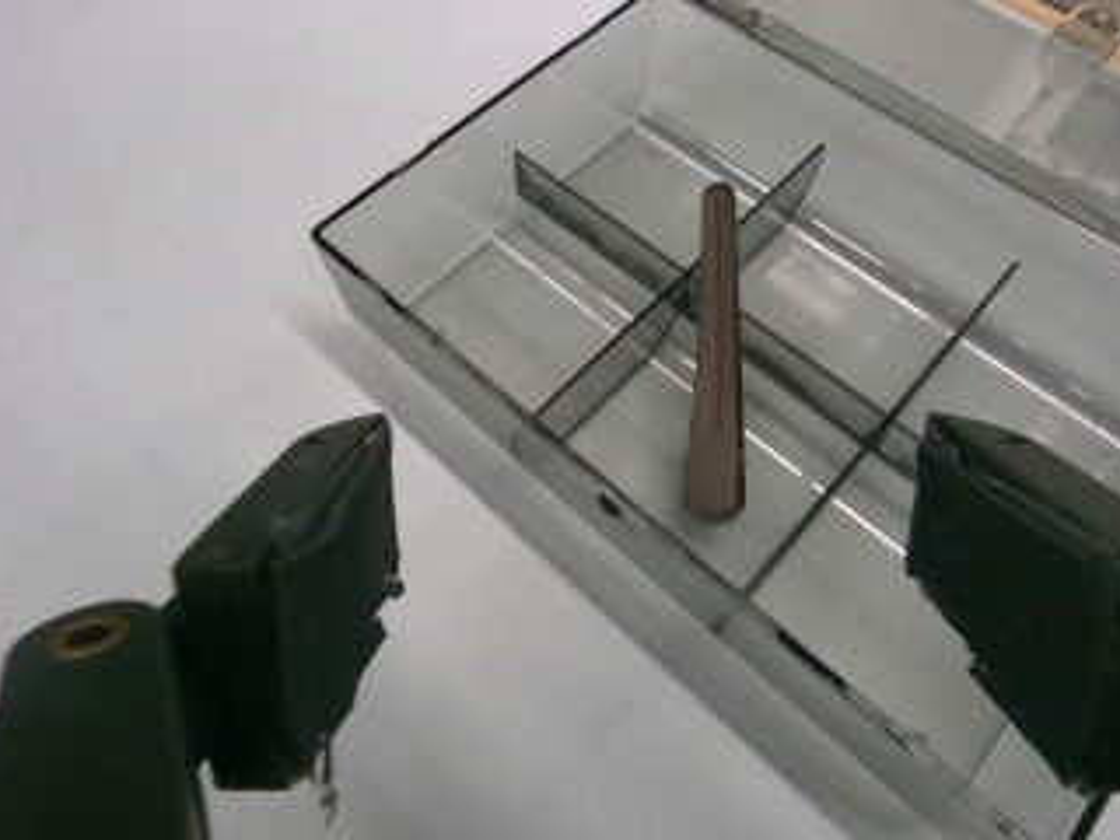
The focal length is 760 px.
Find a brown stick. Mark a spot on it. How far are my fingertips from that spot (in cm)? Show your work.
Where the fingertips would meet: at (650, 463), depth: about 11.2 cm
Brown stick: at (719, 428), depth: about 17.4 cm
Ahead = object depth - fingertip depth = 17.4 - 11.2 = 6.2 cm
Right of the fingertips: about 2.1 cm
Down from the fingertips: about -0.4 cm
Total distance = sqrt(ahead^2 + right^2 + down^2) = sqrt(6.2^2 + 2.1^2 + (-0.4)^2) = 6.6 cm
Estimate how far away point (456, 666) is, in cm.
17.1
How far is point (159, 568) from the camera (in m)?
0.18
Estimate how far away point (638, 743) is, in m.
0.16
